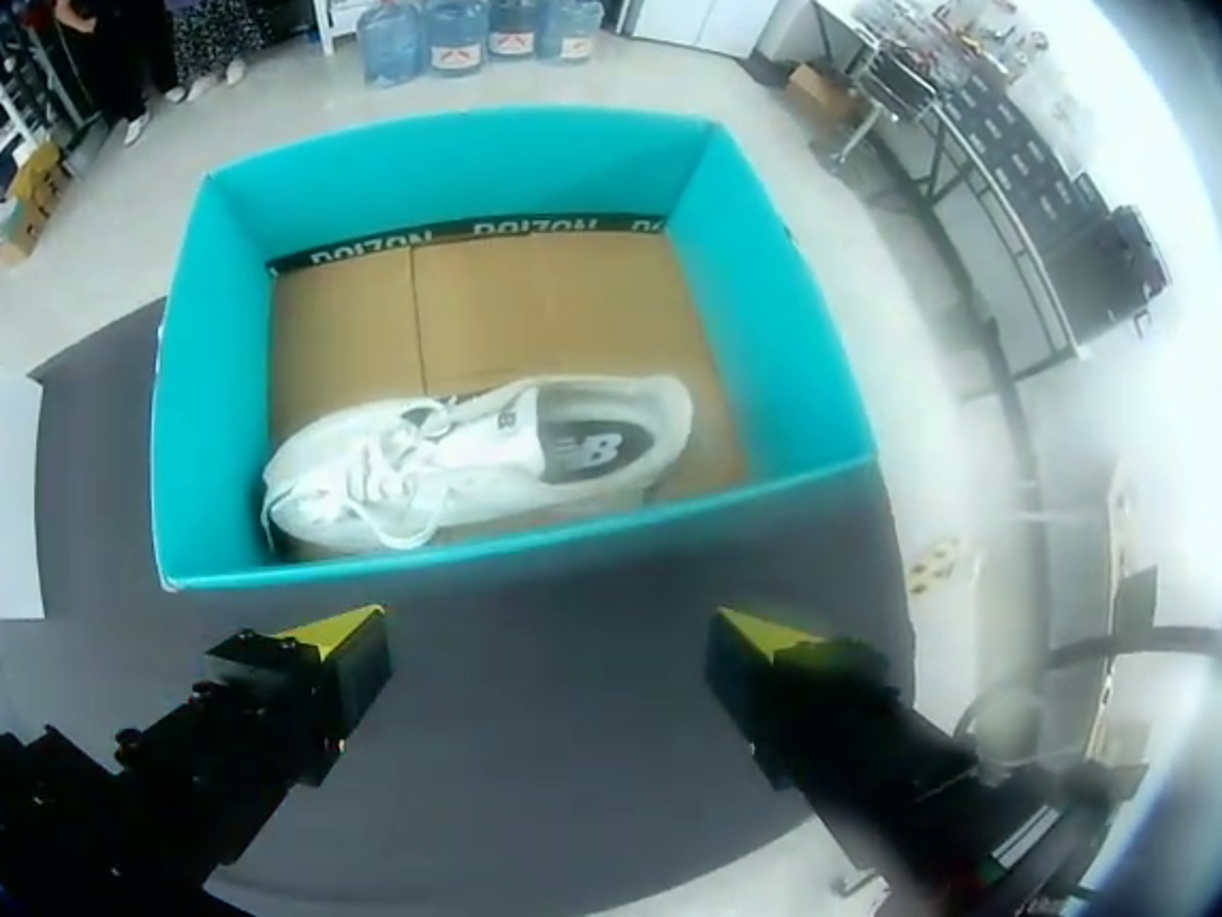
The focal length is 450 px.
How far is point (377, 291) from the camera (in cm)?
35.8
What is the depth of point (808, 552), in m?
0.366
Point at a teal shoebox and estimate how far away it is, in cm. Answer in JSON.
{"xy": [206, 405], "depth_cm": 22.2}
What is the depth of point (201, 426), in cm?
21.4
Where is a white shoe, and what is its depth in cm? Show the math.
Location: (475, 456)
Endpoints: (467, 400), (486, 523)
Size in pixels = √((486 - 467)² + (523 - 400)²) = 124 px
Actual size ≈ 7.1 cm
Distance from the camera = focal length · actual size / size in pixels = 450 · 7.1 / 124 = 25.8 cm
